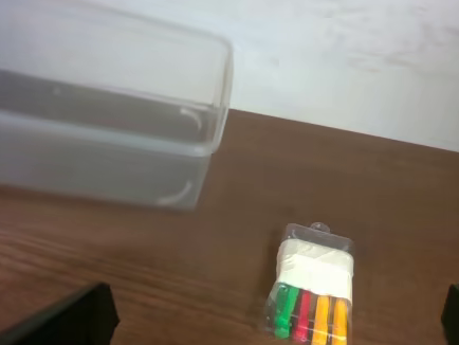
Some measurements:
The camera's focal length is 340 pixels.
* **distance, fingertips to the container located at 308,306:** 18.4 centimeters
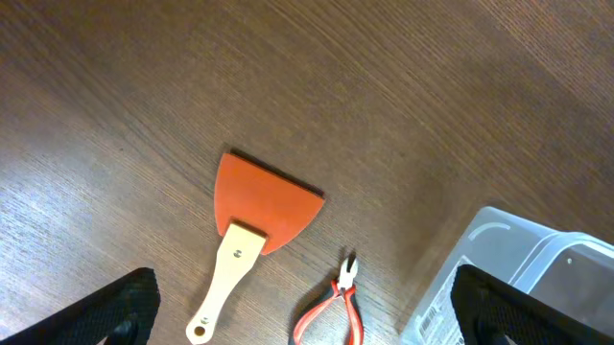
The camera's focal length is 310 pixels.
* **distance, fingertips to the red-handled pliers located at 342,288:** 21.7 centimeters
